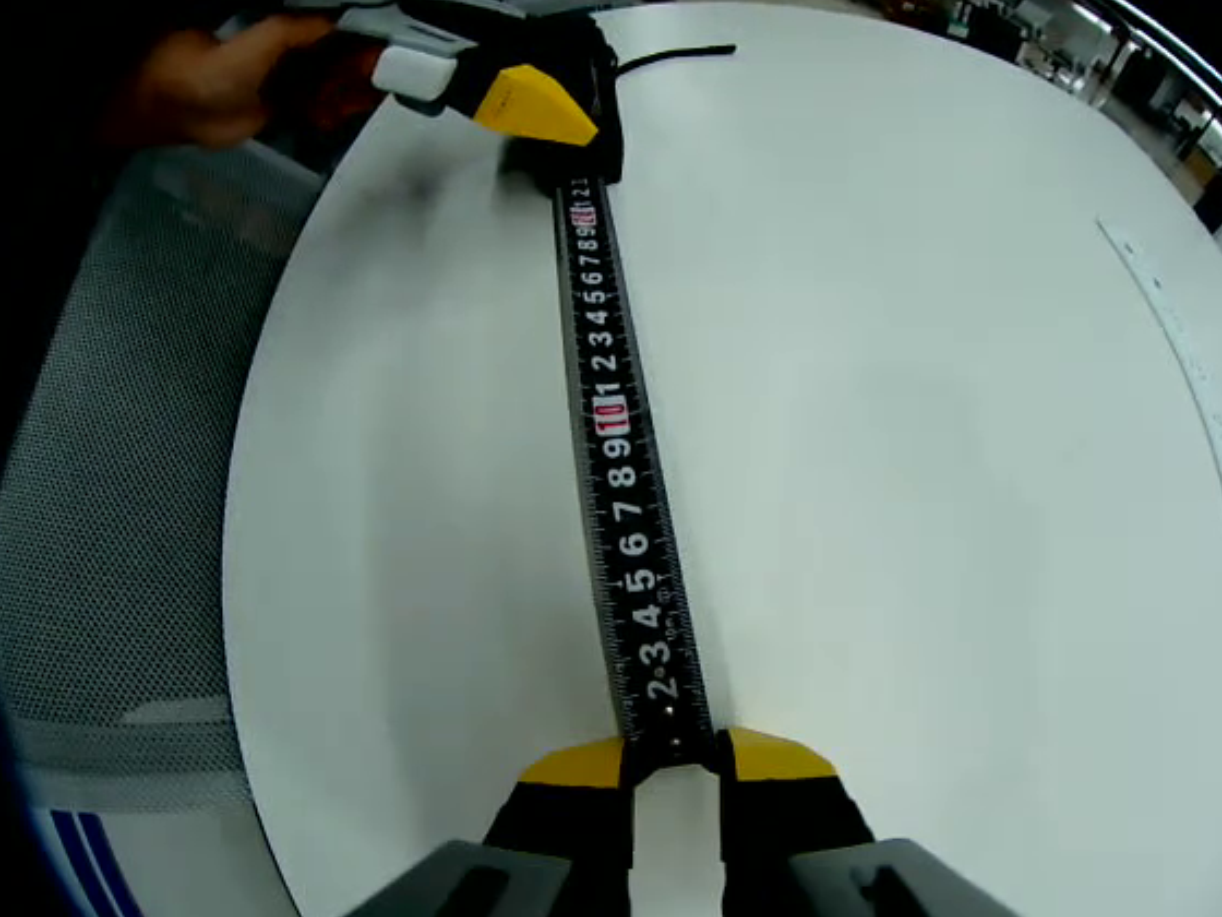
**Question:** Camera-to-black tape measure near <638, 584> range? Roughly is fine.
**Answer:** Approx. 12 cm

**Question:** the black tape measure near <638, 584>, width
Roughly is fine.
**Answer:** Approx. 2 cm

